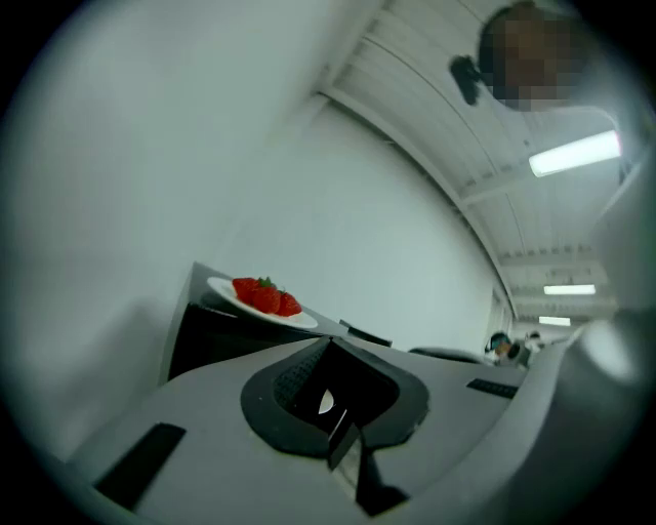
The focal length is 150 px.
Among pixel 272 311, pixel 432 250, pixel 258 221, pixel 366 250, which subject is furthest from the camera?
pixel 432 250

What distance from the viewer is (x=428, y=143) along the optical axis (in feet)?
3.641

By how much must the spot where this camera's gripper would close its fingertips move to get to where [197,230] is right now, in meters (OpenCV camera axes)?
(-0.644, -0.204, 0.502)

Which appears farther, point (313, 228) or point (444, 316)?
point (444, 316)

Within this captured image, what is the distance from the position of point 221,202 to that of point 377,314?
3.994 feet

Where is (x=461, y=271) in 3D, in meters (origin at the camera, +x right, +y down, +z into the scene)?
(1.559, 0.117, 1.485)

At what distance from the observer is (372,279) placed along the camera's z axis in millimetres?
1062

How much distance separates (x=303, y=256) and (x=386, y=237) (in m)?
0.643

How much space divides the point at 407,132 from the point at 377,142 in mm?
329

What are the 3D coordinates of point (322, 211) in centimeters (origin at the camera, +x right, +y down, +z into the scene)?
(-3.9, -31.6, 96.0)

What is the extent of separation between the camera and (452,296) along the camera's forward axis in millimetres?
1404

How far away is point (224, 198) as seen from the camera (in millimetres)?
710

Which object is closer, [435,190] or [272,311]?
[272,311]

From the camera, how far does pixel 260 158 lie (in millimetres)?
811

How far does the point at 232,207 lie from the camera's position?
0.752 metres

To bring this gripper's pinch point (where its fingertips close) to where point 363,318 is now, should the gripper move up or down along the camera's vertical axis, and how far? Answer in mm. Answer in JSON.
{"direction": "down", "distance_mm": 346}

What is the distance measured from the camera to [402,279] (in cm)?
115.7

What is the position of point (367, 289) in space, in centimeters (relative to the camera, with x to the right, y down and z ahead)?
(27.0, 19.8, 104.5)

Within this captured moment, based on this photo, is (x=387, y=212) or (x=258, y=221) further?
(x=387, y=212)

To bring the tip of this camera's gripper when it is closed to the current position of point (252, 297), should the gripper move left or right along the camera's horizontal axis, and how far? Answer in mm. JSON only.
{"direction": "left", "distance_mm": 94}

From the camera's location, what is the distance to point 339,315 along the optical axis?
3.183 feet

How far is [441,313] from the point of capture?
4.357ft

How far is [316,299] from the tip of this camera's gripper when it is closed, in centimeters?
83.8

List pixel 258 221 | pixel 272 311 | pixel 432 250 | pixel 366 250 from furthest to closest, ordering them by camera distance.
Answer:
1. pixel 432 250
2. pixel 366 250
3. pixel 258 221
4. pixel 272 311

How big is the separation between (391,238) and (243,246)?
3.329 feet

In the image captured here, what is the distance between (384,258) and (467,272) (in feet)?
4.564

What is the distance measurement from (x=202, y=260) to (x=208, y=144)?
1.886ft
